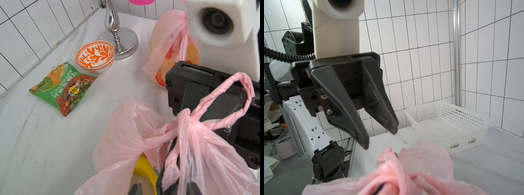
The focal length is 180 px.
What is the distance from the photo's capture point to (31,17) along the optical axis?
624 millimetres

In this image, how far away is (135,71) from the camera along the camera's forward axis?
550 mm

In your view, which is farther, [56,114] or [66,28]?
[66,28]

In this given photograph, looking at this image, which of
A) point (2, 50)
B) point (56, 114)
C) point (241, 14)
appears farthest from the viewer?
point (2, 50)

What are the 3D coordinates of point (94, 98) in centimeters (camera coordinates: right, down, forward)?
(-9.4, 0.3, 51.6)

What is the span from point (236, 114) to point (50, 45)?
72.4 cm

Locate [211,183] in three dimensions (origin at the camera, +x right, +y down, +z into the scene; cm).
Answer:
(5.1, 5.0, 10.6)

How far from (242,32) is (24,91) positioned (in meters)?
0.601

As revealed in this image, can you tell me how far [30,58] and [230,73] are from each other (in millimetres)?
682

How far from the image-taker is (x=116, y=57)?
59.0cm

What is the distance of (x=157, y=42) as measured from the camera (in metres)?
0.452

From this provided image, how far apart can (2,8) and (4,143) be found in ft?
1.152

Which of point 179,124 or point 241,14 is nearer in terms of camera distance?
point 241,14

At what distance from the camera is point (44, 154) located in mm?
447

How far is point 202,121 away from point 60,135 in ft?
1.376

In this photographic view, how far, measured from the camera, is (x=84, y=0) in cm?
76.5

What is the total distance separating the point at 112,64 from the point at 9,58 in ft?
1.038

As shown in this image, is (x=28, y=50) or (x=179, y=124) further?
(x=28, y=50)

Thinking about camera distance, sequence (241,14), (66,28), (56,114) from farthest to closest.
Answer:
(66,28)
(56,114)
(241,14)

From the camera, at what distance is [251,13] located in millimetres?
83

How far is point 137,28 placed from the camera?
670mm

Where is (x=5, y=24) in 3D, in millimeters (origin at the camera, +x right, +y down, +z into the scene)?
(-353, -200, 573)

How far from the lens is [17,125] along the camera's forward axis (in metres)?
0.506
